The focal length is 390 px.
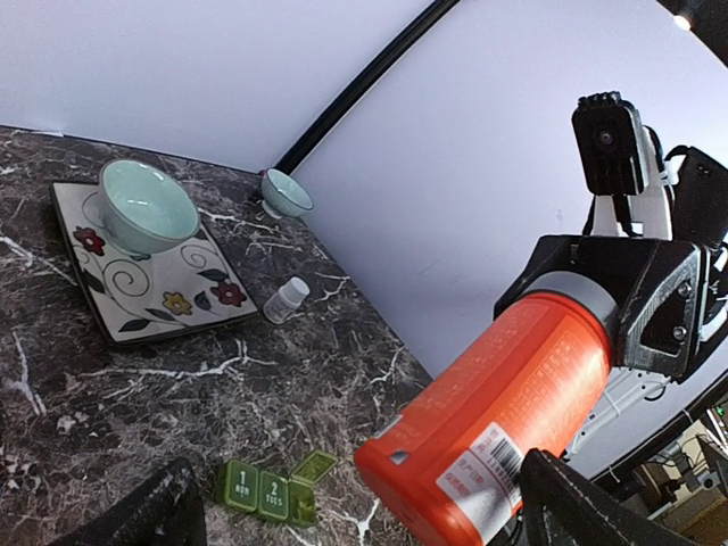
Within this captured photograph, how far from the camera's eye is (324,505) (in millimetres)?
331

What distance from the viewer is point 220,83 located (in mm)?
575

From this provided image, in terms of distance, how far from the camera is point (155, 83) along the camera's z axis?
0.48m

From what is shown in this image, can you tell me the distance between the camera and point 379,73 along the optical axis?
2.638ft

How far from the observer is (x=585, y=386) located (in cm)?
11.2

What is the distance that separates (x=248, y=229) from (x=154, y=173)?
240 mm

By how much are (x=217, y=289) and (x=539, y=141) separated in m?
0.65

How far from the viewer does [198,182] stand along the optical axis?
0.59m

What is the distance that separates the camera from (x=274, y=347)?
458 millimetres

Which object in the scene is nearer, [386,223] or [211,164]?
[211,164]

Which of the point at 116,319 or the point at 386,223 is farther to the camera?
the point at 386,223

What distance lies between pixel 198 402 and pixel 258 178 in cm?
58.6

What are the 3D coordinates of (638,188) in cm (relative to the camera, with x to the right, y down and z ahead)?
(14.6, -4.5, 16.1)

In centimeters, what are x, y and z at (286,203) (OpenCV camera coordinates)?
(-12.0, -12.6, 67.0)

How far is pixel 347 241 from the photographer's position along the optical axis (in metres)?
0.87

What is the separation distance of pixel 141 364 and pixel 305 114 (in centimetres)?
67.5

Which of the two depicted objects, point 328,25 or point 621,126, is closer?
point 621,126

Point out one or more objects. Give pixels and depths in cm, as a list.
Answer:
- square flowered plate [171,298]: 36.9 cm
- small white vial [287,299]: 47.4 cm
- pale green bowl [146,205]: 38.2 cm
